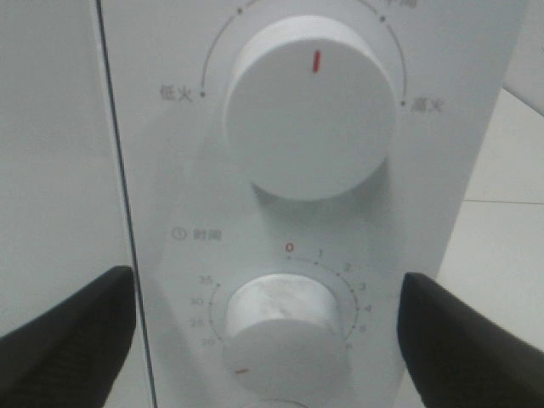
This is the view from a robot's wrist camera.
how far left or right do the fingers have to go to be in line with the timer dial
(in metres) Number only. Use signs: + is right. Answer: +0.003
